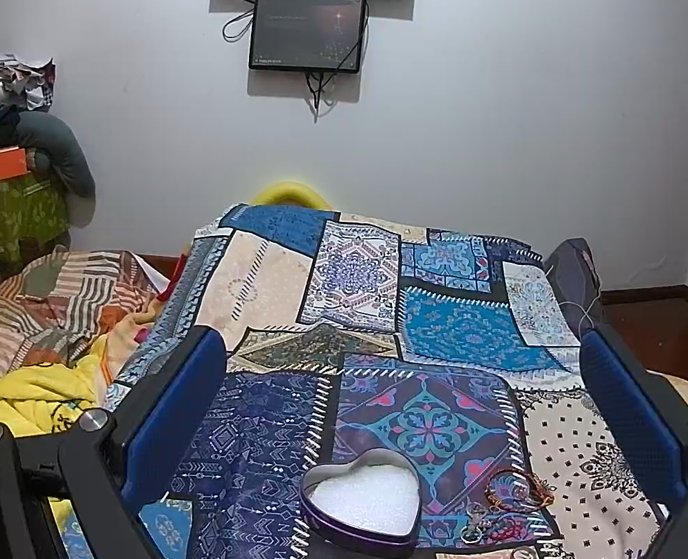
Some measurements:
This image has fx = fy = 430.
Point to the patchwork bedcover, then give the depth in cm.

[416, 317], 75.8 cm

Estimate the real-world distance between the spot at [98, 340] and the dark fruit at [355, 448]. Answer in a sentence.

The camera can't see the dark fruit from here.

